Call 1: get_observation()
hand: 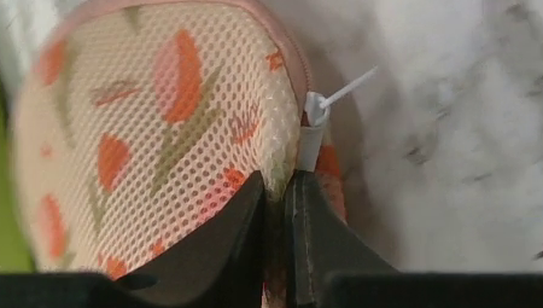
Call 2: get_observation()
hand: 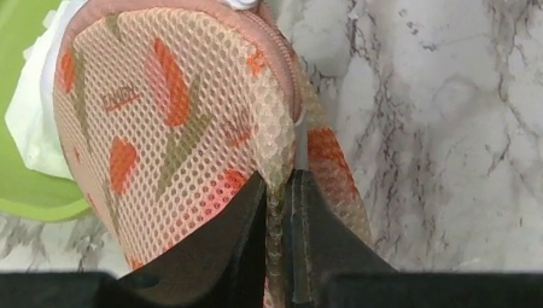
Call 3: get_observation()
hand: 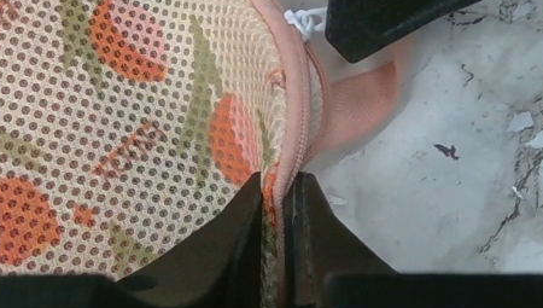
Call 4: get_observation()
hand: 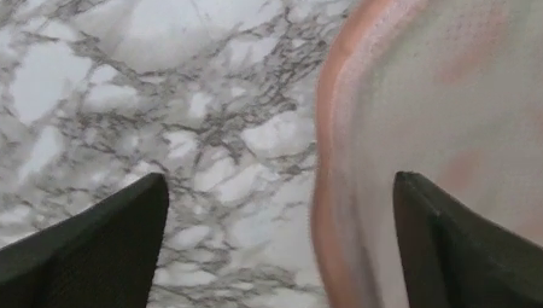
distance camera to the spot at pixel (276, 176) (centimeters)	28
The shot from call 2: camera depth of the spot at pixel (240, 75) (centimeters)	14
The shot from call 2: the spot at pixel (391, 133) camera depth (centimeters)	34
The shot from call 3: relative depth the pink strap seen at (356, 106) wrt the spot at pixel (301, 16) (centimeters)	3
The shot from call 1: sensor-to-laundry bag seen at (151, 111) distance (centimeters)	18
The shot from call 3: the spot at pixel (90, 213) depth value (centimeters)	15
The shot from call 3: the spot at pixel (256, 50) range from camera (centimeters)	15
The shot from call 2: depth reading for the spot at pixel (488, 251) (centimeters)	29
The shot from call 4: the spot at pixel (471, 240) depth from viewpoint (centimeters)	9
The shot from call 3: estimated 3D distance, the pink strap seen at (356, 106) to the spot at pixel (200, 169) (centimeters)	6
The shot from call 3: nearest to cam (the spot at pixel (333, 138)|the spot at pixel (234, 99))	spot at pixel (234, 99)
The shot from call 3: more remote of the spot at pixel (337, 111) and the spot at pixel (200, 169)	spot at pixel (337, 111)
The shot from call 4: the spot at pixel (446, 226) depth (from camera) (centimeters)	10
